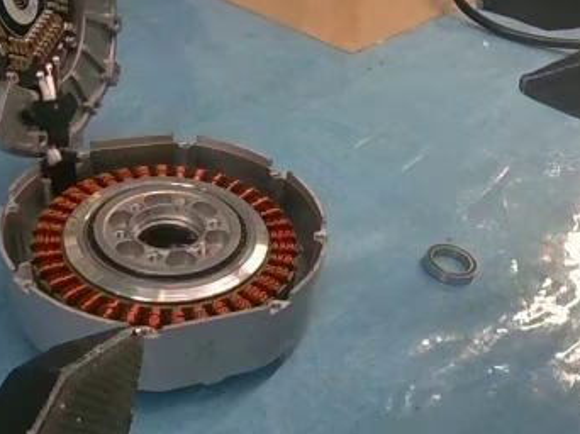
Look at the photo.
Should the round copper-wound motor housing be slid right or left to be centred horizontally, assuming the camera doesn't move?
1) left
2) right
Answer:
2)
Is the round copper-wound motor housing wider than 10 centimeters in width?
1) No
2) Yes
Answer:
1)
